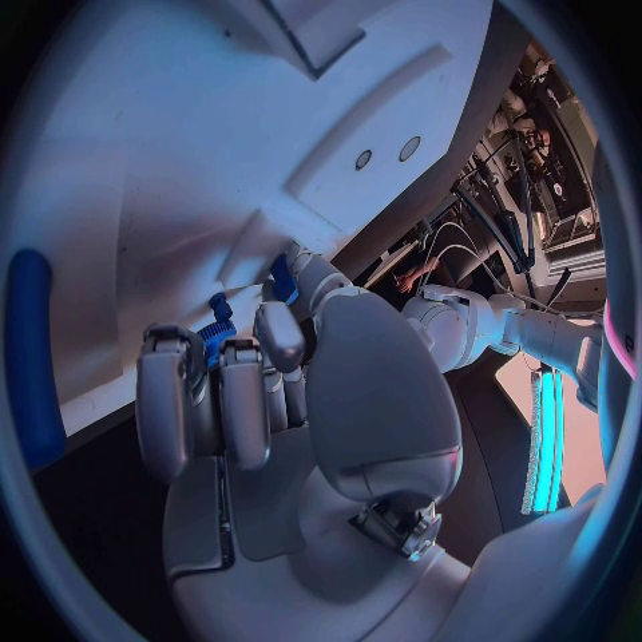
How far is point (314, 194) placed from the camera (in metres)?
0.09

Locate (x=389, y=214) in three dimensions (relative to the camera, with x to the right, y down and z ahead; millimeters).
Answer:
(112, -128, 241)

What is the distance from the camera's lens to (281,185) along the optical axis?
0.08 m

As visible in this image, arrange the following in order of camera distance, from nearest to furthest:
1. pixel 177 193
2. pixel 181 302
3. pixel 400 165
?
pixel 177 193 < pixel 181 302 < pixel 400 165

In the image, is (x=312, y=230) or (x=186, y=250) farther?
(x=312, y=230)

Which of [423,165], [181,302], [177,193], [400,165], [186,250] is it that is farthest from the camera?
[423,165]

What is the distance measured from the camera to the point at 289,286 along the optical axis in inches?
4.80

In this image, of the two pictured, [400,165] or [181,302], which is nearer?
[181,302]

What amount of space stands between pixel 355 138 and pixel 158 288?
11.5cm

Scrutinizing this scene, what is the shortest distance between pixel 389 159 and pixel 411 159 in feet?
0.12

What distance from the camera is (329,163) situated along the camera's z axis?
7.7 cm

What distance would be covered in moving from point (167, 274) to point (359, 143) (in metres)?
0.11

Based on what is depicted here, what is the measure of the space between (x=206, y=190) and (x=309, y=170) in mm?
49

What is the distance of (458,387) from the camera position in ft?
6.31

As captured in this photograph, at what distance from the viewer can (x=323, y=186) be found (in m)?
0.09

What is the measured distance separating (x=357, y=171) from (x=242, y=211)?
70mm

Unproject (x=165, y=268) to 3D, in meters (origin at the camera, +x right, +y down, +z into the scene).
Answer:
(-0.071, -0.020, 0.066)

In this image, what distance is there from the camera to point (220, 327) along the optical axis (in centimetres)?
11.6

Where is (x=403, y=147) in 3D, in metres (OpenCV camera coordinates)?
(0.060, -0.095, 0.094)

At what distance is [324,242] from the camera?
0.525 ft

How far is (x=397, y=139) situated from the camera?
0.275ft

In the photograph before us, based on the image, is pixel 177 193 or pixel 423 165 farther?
pixel 423 165
